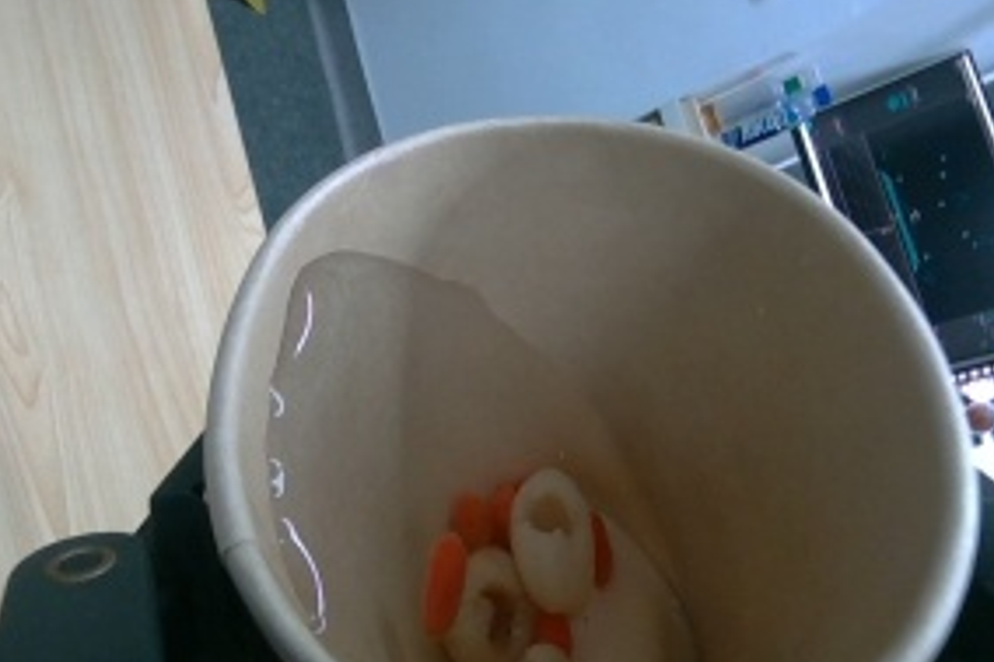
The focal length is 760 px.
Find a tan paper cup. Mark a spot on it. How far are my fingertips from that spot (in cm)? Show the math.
Where the fingertips would meet: at (541, 408), depth ≈ 11.2 cm
Tan paper cup: at (568, 295), depth ≈ 12.3 cm
Forward = object depth - fingertip depth = 12.3 - 11.2 = 1.1 cm
Right of the fingertips ≈ 0.5 cm
Down from the fingertips ≈ -1.8 cm
Straight-line distance = sqrt(forward^2 + right^2 + down^2) = sqrt(1.1^2 + 0.5^2 + (-1.8)^2) = 2.2 cm
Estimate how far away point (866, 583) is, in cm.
8.0
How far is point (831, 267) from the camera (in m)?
0.089
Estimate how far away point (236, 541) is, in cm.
6.5
